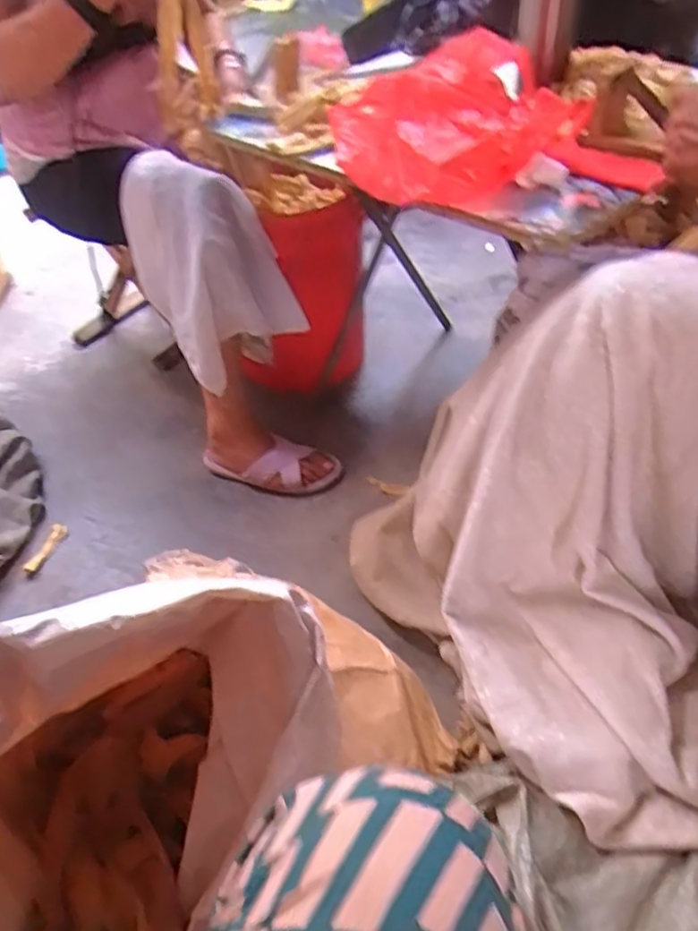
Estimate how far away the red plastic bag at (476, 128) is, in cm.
77.6
